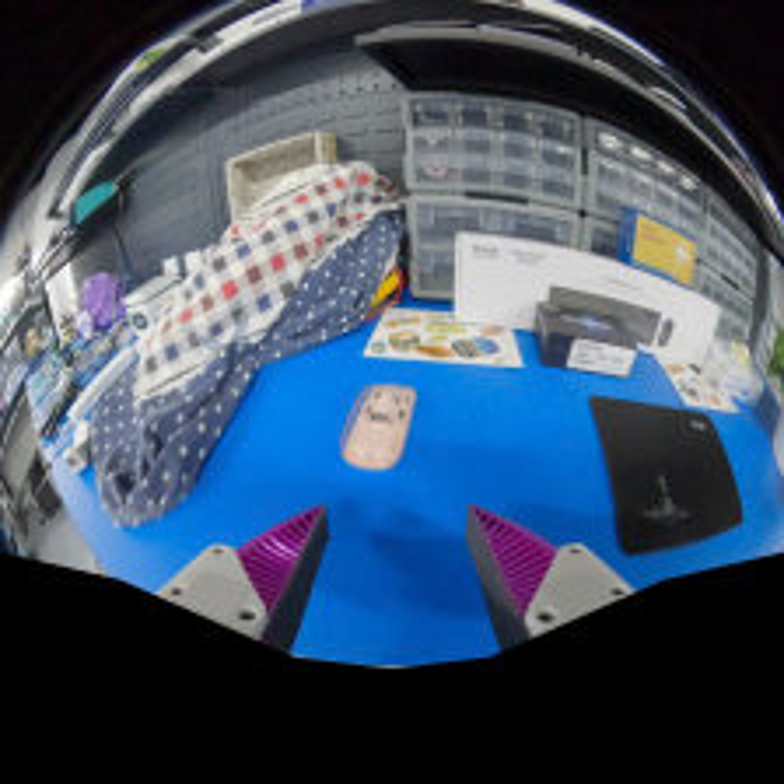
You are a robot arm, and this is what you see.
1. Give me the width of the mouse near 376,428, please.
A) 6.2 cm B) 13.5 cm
A
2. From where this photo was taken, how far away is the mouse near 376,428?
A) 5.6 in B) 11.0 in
B
